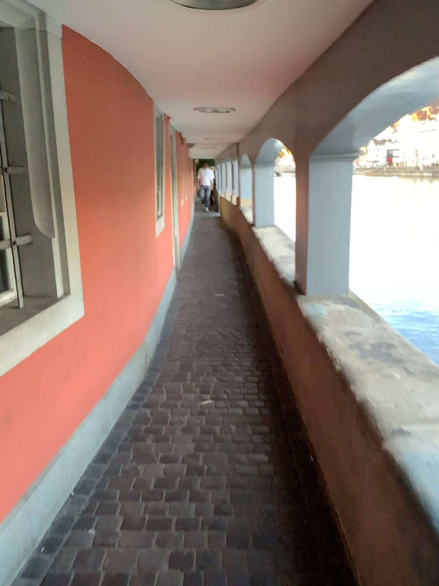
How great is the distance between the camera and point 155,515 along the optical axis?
79.1 inches

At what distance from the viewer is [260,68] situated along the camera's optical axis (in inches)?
107

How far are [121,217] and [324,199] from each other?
1264 millimetres

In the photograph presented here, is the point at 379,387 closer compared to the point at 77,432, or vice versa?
the point at 379,387

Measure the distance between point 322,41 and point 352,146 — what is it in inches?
26.6

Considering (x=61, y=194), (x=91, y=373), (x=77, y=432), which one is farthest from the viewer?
(x=91, y=373)

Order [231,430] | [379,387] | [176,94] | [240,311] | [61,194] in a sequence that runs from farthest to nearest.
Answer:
[240,311], [176,94], [231,430], [61,194], [379,387]

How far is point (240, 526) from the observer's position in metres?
1.93

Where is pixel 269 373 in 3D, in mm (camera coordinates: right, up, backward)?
(356, -600, -3367)

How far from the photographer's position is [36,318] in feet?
6.05

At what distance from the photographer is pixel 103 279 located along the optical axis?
2533mm

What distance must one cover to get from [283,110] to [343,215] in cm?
85

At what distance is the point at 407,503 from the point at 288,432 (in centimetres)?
142

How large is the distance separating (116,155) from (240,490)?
5.96 ft

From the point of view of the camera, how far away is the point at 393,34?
1.53m

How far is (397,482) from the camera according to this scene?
1.28 m

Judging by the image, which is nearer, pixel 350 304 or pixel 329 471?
pixel 329 471

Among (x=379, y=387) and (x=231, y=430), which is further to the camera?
(x=231, y=430)

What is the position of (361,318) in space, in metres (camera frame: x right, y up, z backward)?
(0.75, -0.17, -2.55)

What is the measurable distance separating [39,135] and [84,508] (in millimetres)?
1560

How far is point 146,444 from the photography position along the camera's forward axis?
8.23ft

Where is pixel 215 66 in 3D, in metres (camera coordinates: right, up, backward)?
(-0.02, 1.21, -2.68)

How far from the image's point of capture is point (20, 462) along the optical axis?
1728mm
